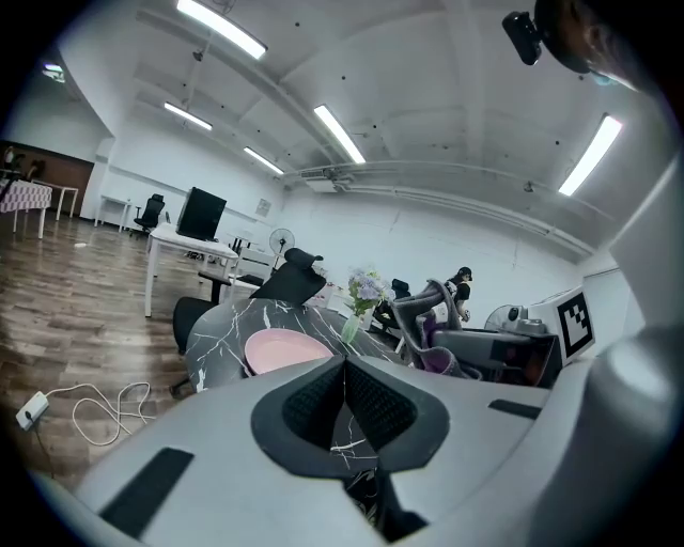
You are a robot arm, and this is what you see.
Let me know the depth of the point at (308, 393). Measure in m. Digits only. 0.07
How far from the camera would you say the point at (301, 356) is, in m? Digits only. 0.44
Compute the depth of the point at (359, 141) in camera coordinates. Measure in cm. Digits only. 272
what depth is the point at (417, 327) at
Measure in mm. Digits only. 153
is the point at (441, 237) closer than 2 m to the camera No.
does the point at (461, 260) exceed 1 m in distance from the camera Yes.
